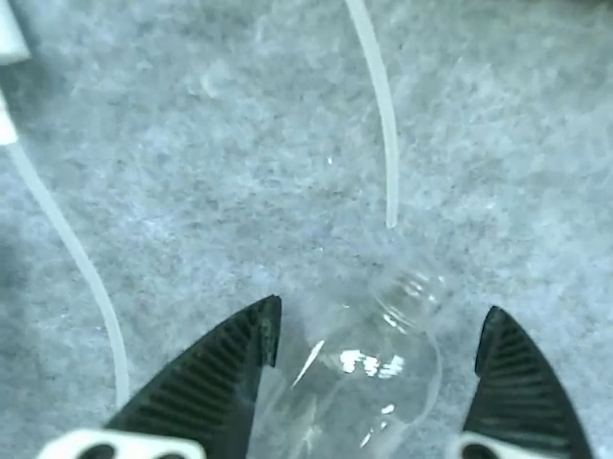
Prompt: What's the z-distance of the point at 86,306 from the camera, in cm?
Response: 13.4cm

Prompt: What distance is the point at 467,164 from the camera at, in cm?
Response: 11.4cm

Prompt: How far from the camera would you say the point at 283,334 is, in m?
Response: 0.137m

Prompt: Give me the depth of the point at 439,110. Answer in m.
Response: 0.108m

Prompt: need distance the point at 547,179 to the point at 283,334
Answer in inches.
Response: 3.5in

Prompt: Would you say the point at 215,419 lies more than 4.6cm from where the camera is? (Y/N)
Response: Y

